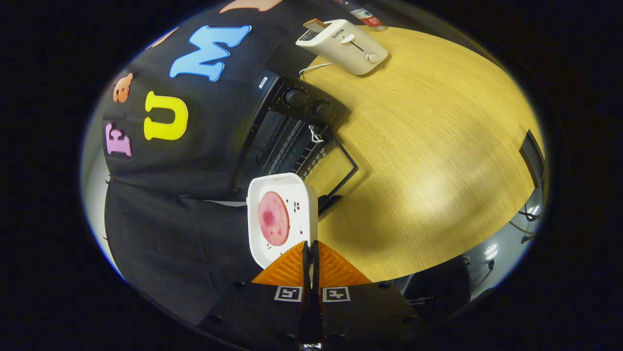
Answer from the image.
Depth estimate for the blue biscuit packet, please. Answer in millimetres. not in this picture
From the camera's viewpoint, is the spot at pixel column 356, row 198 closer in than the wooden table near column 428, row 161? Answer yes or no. no
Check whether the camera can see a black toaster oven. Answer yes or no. yes
